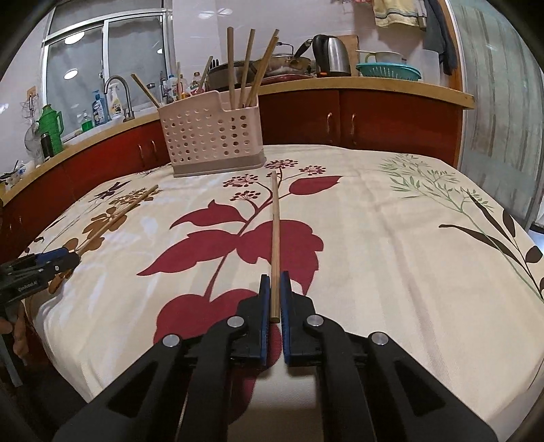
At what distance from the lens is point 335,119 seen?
578 mm

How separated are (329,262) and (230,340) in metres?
0.098

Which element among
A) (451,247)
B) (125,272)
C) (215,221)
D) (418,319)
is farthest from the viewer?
(215,221)

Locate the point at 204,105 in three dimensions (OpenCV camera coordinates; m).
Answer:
(-0.112, -0.203, 0.285)

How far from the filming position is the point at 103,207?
0.313 m

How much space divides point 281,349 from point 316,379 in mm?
25

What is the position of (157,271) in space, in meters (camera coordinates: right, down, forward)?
(-0.098, 0.036, 0.156)

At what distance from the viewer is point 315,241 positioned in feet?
0.552

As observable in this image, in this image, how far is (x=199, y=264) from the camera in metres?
0.160

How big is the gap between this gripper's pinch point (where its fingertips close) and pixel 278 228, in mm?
65

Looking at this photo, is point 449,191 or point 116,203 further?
point 116,203

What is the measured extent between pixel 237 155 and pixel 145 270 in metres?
0.246

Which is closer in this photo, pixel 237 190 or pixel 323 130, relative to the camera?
pixel 237 190

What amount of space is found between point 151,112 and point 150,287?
153.5 centimetres

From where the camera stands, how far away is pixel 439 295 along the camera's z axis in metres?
0.102

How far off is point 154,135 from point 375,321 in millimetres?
1022

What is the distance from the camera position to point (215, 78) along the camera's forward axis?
0.943m

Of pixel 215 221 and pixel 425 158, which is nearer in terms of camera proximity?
pixel 215 221

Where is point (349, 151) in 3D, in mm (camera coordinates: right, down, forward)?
(160, -163, 395)

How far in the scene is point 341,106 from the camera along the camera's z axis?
546mm

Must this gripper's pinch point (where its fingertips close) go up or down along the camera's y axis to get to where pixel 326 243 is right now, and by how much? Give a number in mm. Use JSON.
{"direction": "up", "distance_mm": 25}

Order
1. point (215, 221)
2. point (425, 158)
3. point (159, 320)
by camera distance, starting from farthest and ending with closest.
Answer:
point (425, 158) → point (215, 221) → point (159, 320)

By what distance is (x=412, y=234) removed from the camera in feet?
0.519

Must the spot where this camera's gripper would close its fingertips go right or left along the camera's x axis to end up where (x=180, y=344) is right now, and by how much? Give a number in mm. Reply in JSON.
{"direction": "left", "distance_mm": 33}

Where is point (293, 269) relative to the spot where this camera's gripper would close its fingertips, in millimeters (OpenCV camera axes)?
(13, -8, 17)

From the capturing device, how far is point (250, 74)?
0.943m

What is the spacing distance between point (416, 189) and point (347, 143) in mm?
438
